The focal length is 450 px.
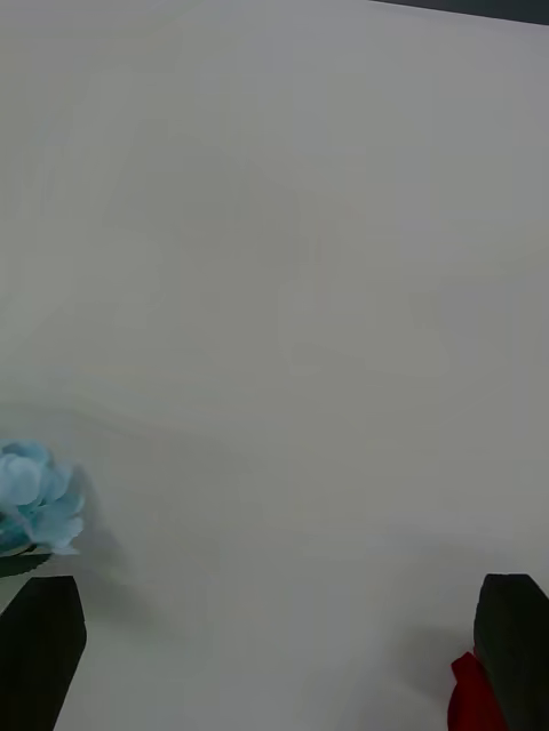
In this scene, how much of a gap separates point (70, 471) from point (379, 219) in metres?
0.267

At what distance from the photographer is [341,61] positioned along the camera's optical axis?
11.82 inches

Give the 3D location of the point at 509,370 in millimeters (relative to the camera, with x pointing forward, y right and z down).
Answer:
(262, 141, 2)

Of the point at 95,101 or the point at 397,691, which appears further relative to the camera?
the point at 95,101

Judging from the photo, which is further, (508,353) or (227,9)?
(227,9)

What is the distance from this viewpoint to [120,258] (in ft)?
1.045

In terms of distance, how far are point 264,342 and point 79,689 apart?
10.26 inches

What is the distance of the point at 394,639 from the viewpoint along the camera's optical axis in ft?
0.853

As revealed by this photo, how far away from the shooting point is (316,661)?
26.7 centimetres

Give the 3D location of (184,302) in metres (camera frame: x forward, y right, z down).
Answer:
(0.306, -0.057, -0.044)

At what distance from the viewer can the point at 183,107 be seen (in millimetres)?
320

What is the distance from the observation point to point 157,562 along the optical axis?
0.958 ft

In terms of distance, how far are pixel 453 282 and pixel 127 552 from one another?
0.271 m

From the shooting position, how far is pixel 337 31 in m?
0.303

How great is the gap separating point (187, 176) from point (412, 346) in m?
0.193

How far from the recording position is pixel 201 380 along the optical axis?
29.8cm

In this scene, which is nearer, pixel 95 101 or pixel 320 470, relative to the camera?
pixel 320 470

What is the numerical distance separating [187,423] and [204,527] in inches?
2.66

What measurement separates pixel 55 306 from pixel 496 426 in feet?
1.001

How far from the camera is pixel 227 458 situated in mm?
290

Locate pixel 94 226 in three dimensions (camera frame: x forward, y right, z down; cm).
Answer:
(32.5, -12.7, -10.2)
